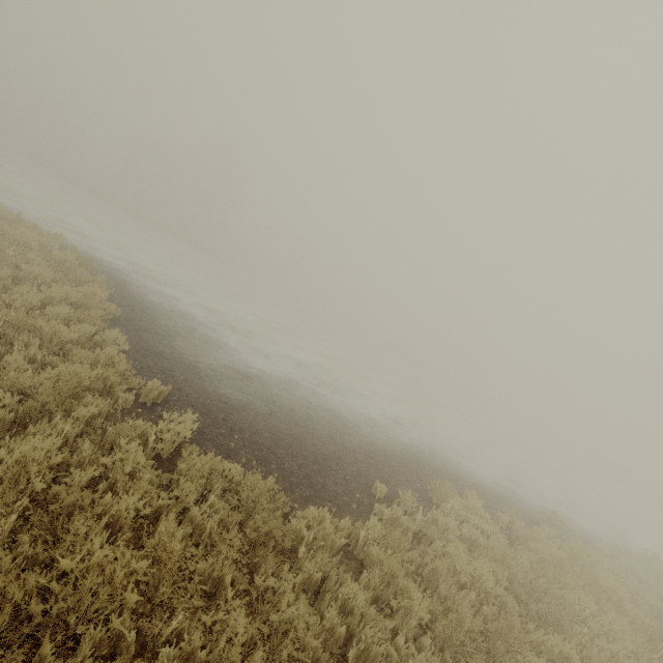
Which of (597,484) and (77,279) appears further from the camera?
(597,484)

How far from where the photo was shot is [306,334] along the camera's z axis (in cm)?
2664

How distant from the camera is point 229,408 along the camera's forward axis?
25.1 feet

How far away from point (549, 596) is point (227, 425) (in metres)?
7.15

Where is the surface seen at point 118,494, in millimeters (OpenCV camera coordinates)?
(-2482, 1902, 3865)

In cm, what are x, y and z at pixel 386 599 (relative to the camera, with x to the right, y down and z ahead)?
(72, 347, 430)

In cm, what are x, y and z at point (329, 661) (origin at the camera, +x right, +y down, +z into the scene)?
(-2, 349, 350)

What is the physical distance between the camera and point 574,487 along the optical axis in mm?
22844

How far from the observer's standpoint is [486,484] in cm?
1241

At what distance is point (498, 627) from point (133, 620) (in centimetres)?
492

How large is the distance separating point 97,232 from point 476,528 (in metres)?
24.8

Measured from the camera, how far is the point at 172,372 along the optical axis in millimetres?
7898

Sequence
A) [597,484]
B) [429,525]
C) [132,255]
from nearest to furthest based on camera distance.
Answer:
[429,525] < [132,255] < [597,484]

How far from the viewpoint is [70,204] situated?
86.8ft

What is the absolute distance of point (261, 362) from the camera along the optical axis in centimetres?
1248

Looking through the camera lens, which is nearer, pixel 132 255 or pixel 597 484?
pixel 132 255

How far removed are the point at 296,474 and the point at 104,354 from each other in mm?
4182

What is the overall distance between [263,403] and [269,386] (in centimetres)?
147

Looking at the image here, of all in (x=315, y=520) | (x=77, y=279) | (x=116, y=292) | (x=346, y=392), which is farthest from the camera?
(x=346, y=392)

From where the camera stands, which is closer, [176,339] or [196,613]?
[196,613]

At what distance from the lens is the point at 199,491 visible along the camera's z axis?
4516 mm
